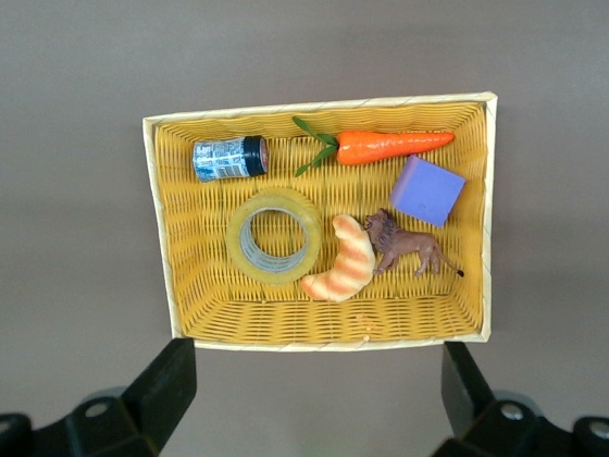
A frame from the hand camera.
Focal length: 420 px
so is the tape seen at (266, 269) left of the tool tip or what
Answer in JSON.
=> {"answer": true}
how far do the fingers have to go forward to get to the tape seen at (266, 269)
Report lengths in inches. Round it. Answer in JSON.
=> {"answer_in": 13}
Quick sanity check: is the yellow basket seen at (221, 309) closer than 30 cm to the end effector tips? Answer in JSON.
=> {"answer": false}
